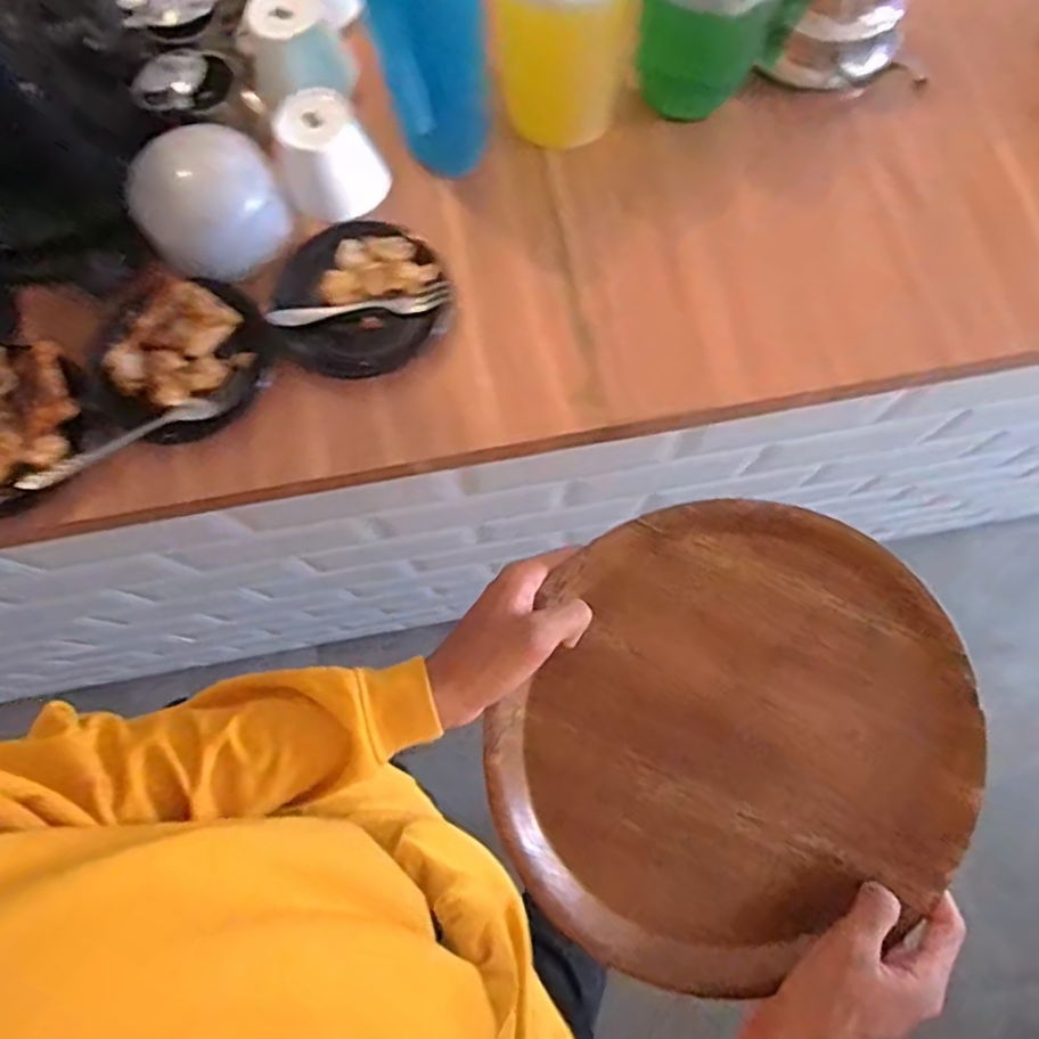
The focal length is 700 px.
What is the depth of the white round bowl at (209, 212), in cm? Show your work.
Edges: (127, 202), (287, 202)
True span ≈ 13.0 cm
Span in the image = 287 - 127 = 160 px
Depth = focal length · true span / span in the image = 700 · 13.0 / 160 = 56.9 cm
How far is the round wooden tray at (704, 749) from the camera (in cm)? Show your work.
Edges: (483, 749), (986, 749)
True span ≈ 31.0 cm
Span in the image = 986 - 483 = 503 px
Depth = focal length · true span / span in the image = 700 · 31.0 / 503 = 43.1 cm
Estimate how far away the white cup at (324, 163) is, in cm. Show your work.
Edges: (295, 94), (356, 218)
True span ≈ 11.5 cm
Span in the image = √((356 - 295)² + (218 - 94)²) = 138 px
Depth = focal length · true span / span in the image = 700 · 11.5 / 138 = 58.3 cm
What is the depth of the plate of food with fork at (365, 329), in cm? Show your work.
Edges: (270, 300), (451, 300)
True span ≈ 14.8 cm
Span in the image = 451 - 270 = 181 px
Depth = focal length · true span / span in the image = 700 · 14.8 / 181 = 57.2 cm
